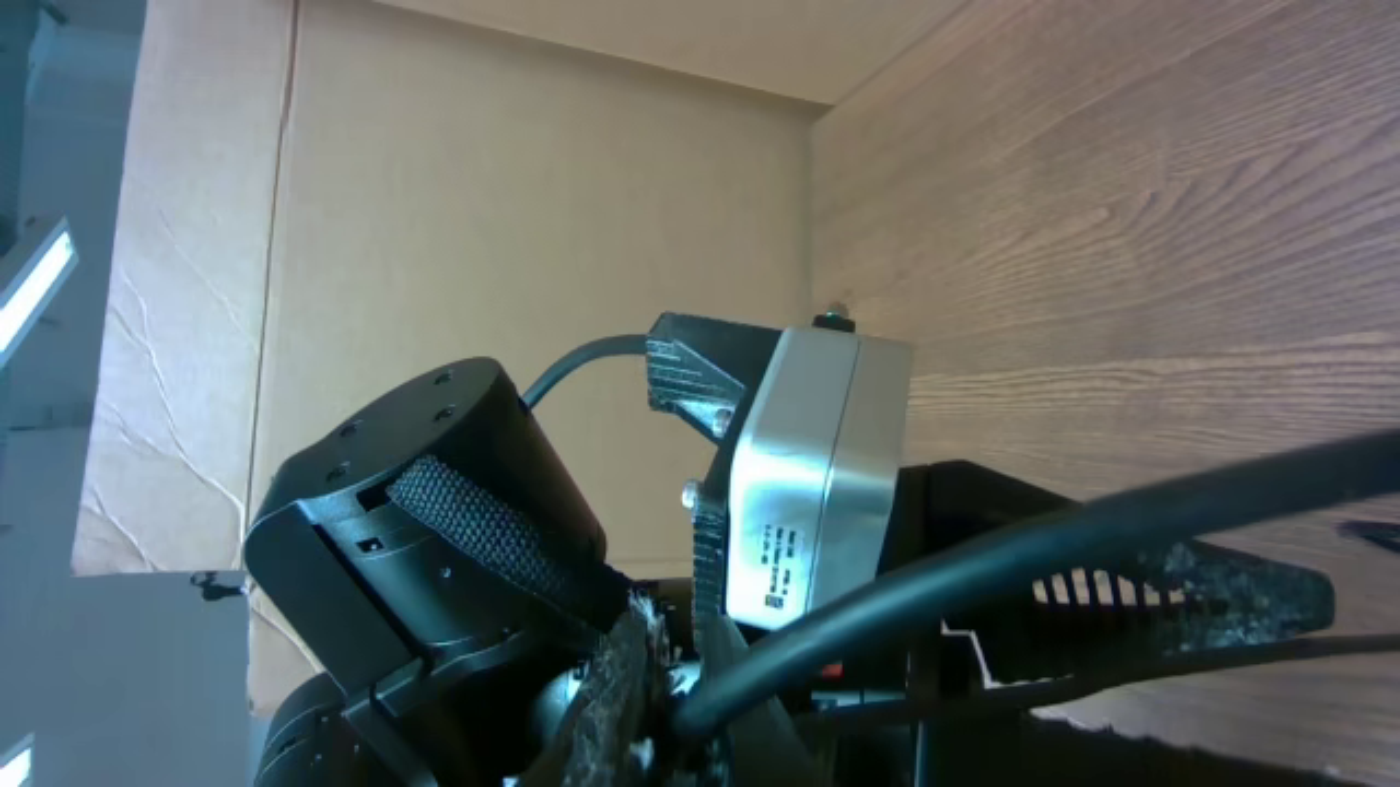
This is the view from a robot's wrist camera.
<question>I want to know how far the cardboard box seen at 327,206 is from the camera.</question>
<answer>80.9 cm</answer>
